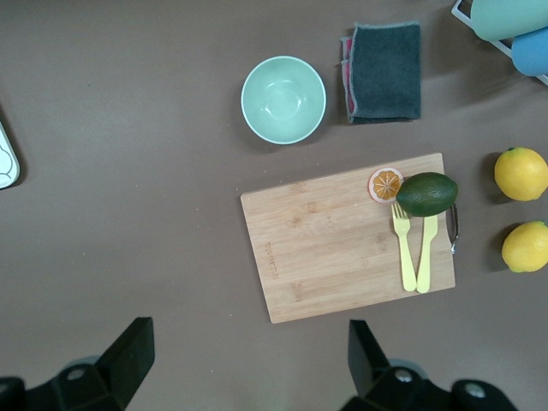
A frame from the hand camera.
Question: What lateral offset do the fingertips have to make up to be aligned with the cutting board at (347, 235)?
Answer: 133 millimetres right

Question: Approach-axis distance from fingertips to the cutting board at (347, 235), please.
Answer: 386 millimetres

